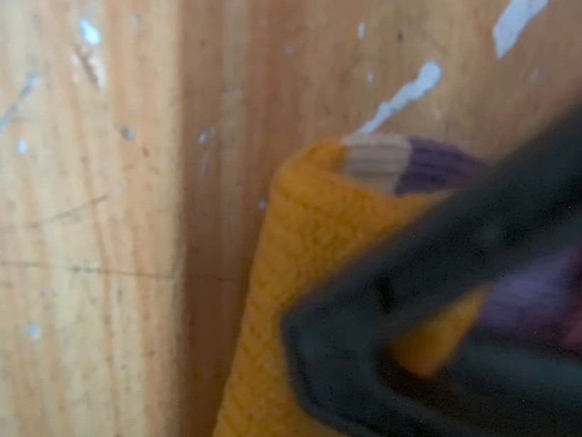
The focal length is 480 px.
The actual distance between point (x=92, y=416) and point (x=371, y=44) is close to 75 mm.
The extra depth of point (x=468, y=85) over point (x=10, y=376) is 22 mm.
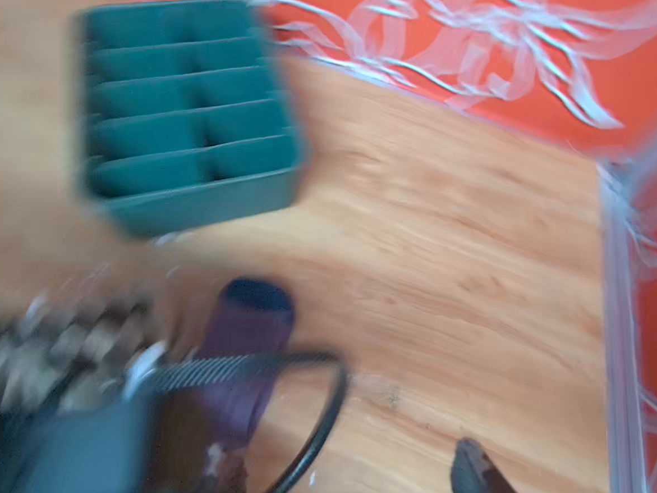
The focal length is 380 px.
The actual distance between point (x=163, y=216) and point (x=234, y=478) is close to 385 mm.
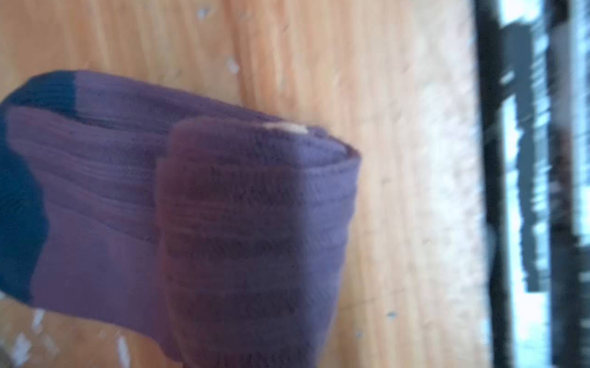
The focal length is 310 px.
The actual distance between point (x=509, y=327) and point (x=389, y=250) is close to 44 mm.
